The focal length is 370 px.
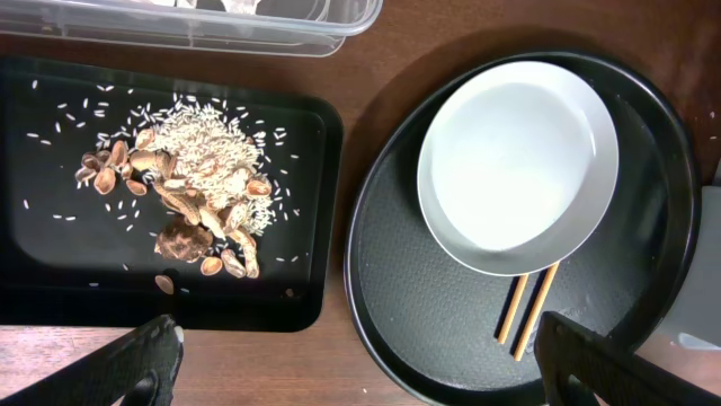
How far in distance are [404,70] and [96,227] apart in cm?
28.4

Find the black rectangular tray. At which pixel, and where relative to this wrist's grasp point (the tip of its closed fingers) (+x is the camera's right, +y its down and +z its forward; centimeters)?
(46,271), offset (-25.4, 2.1, 19.9)

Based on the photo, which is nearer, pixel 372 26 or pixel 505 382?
pixel 372 26

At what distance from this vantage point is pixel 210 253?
311 mm

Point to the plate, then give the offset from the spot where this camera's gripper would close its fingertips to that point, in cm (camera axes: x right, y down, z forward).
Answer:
[518, 164], offset (14.7, -7.1, 24.4)

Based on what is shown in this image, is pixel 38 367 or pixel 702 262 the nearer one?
pixel 38 367

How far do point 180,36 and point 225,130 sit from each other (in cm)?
7.4

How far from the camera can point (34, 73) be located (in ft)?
0.862

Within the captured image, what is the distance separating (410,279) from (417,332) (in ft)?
0.199

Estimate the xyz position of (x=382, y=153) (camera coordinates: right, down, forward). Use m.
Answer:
(0.017, -0.041, 0.302)

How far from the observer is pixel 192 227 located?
287 millimetres

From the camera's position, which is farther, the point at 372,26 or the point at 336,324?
the point at 336,324

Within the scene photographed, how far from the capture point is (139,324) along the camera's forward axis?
11.05 inches

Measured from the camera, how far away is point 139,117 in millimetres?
280

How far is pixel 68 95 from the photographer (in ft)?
0.882

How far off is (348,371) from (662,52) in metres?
0.436

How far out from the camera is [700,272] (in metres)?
0.376

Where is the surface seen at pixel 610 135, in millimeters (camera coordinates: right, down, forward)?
(225, -62, 328)

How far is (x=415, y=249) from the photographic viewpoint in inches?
13.55
